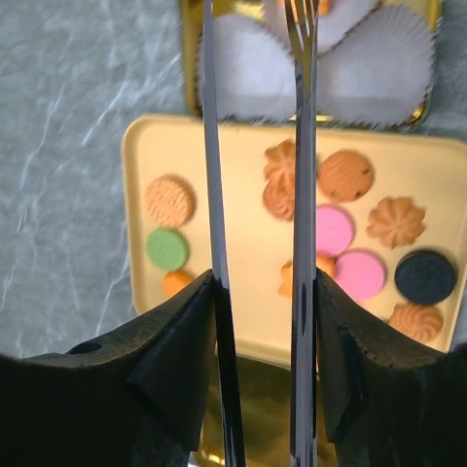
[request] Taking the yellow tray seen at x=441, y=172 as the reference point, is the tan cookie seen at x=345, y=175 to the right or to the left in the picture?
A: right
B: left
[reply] B: left
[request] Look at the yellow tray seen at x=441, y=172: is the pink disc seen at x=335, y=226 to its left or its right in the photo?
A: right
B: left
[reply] B: left
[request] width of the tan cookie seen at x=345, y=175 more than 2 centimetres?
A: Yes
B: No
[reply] A: Yes
